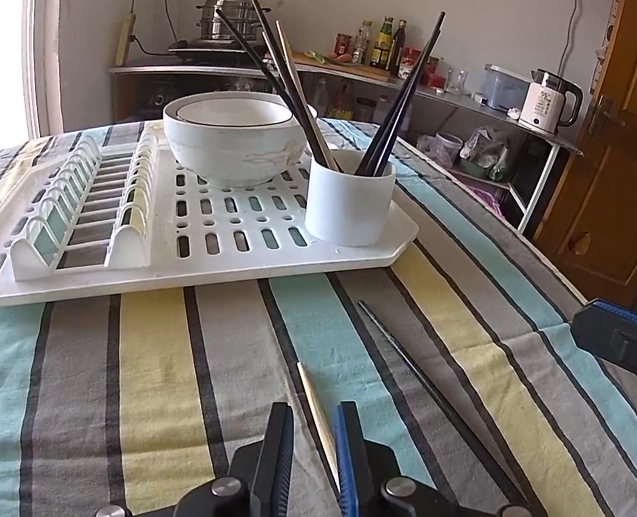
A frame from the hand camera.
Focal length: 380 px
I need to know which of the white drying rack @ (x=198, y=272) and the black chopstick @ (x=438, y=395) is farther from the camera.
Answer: That's the white drying rack.
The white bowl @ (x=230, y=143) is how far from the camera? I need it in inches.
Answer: It's about 12.3in away.
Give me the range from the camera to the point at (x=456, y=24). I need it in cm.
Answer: It's about 138.2cm away.
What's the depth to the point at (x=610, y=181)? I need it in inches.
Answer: It's about 49.3in away.
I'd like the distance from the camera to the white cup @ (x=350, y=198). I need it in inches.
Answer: I'd estimate 11.0in.
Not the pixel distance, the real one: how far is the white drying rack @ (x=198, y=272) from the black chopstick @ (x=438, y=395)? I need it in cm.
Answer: Approximately 17.6cm.
